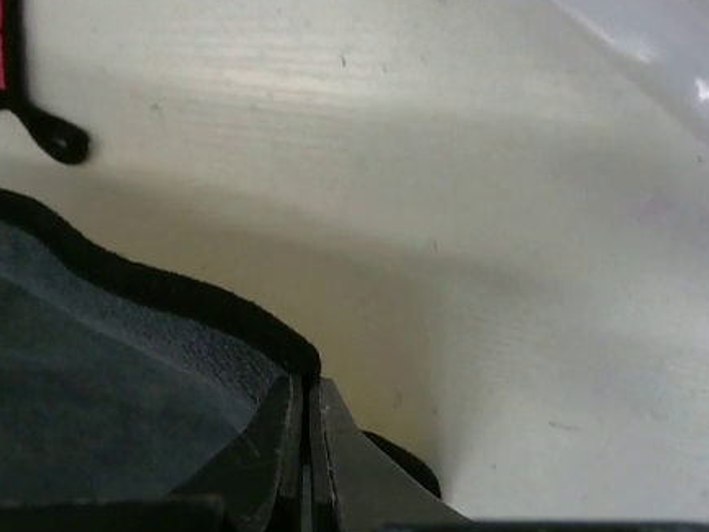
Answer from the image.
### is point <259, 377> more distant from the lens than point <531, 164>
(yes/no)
no

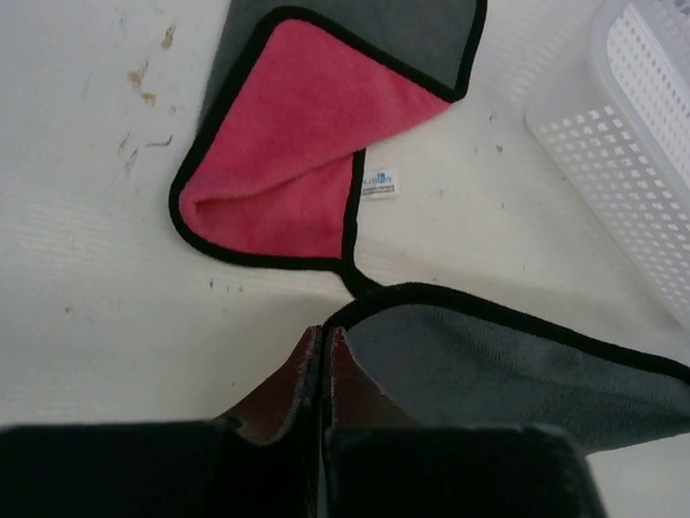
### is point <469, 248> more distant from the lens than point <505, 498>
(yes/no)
yes

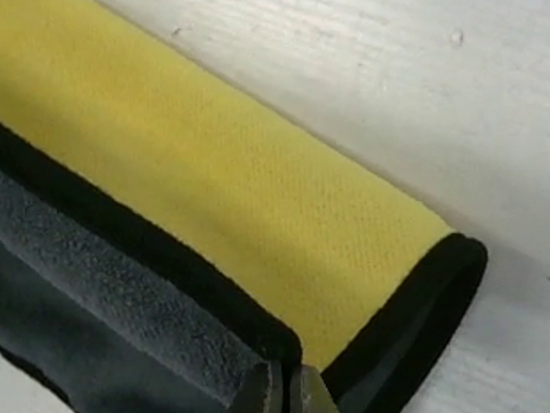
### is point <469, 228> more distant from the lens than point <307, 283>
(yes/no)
yes

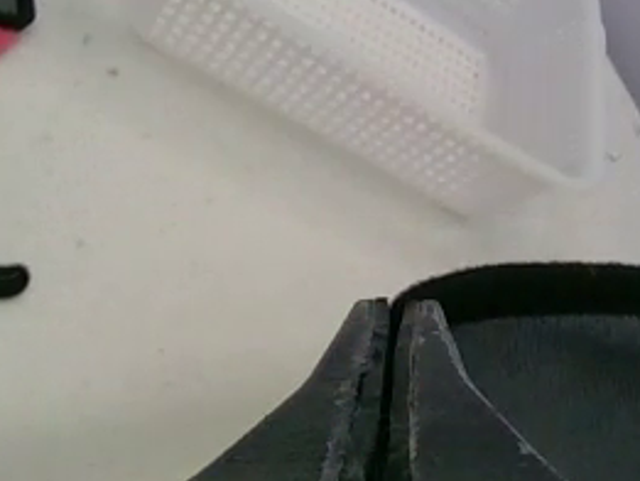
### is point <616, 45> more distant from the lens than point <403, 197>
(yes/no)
yes

